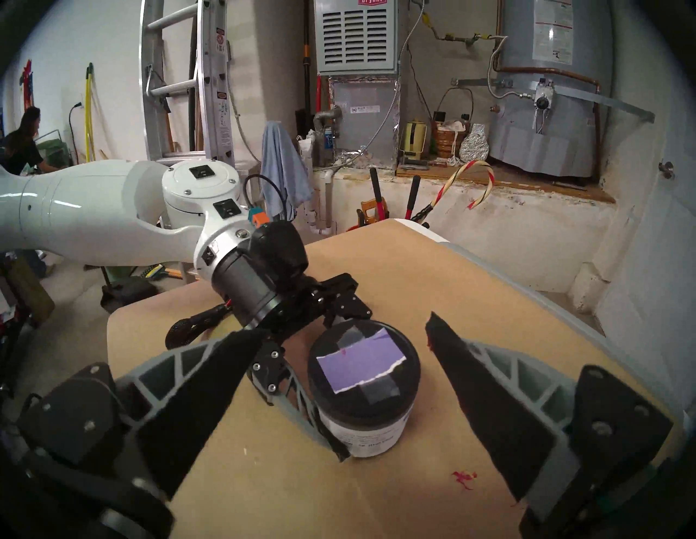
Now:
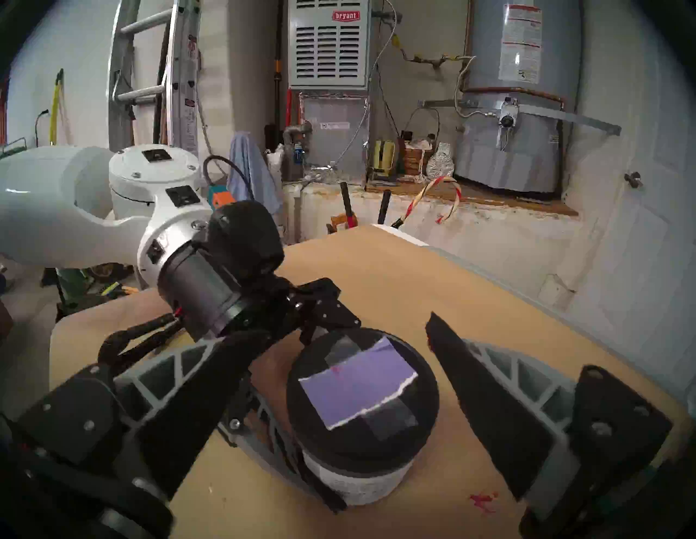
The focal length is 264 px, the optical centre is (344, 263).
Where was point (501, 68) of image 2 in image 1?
[535, 47]
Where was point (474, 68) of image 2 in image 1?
[507, 47]
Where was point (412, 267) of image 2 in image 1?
[428, 264]
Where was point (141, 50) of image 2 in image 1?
[169, 41]
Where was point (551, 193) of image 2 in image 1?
[588, 178]
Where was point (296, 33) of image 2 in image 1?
[322, 19]
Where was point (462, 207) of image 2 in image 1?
[495, 192]
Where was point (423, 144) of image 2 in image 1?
[456, 126]
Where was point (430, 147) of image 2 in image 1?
[463, 128]
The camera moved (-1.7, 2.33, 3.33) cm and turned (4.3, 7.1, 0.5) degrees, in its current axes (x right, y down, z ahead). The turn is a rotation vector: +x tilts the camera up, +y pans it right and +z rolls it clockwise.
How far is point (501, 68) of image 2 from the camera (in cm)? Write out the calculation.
Same point in image 1: (535, 47)
Lens distortion: too large to triangulate
Depth ≈ 107.9 cm
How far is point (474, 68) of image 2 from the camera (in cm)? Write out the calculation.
Same point in image 1: (507, 47)
Lens distortion: too large to triangulate
Depth ≈ 120.3 cm
